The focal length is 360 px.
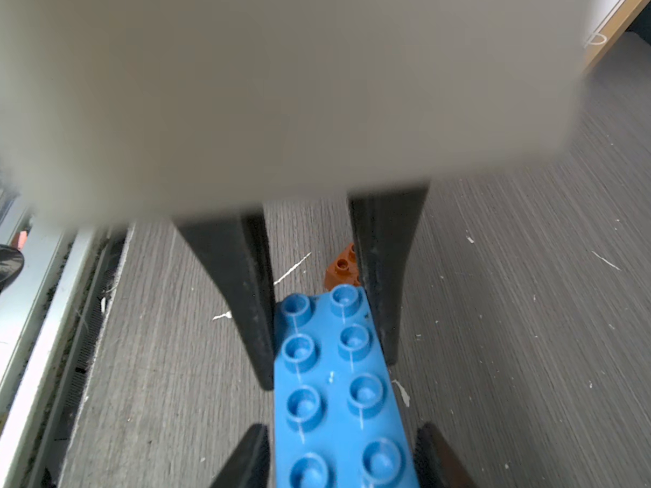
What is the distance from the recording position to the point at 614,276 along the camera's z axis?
277 millimetres

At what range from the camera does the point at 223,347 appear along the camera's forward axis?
0.740ft

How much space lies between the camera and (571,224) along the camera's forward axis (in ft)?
1.004

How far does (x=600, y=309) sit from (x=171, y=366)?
29.8 centimetres

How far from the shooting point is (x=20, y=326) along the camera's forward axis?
0.737 ft

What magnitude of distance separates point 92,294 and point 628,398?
13.74 inches

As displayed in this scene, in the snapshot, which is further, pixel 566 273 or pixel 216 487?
pixel 566 273

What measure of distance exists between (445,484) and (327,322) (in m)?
0.052

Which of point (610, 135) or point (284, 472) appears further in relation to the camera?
point (610, 135)

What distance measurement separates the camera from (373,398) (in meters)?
0.094

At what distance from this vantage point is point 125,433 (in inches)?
7.81

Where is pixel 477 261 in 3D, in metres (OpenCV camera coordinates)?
(0.119, 0.013, 0.276)

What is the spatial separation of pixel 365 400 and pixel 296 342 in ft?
0.082

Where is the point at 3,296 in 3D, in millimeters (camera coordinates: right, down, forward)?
(-194, 29, 233)

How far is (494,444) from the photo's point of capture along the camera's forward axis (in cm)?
20.2

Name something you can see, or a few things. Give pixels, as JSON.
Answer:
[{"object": "small orange brick", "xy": [342, 266]}]

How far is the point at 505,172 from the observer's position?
0.341 meters

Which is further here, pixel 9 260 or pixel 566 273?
pixel 566 273
